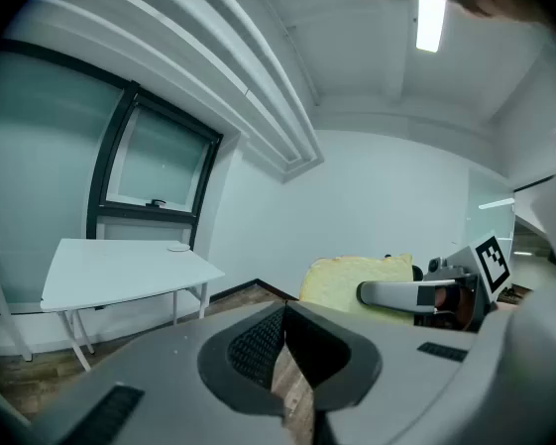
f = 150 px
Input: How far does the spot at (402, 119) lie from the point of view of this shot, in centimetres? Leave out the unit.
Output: 138.9
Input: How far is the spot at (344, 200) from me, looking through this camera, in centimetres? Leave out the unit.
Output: 170.4
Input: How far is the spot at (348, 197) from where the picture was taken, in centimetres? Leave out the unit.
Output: 168.2
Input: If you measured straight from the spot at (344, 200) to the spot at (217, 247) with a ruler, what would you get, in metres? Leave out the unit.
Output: 1.504
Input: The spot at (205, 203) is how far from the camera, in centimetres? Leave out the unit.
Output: 136.3
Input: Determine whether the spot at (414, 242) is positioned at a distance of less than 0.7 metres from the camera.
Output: no
